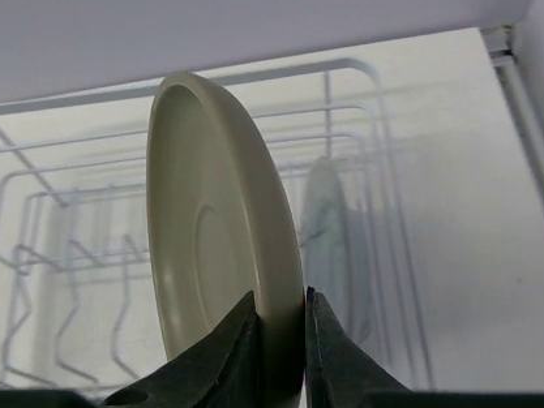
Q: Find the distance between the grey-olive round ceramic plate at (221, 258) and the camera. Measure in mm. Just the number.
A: 192
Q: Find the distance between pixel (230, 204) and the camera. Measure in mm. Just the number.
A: 174
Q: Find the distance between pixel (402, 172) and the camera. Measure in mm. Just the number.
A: 427
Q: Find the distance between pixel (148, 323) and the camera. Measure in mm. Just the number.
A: 397
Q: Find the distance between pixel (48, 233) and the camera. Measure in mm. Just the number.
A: 447
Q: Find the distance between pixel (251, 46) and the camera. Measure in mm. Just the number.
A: 488
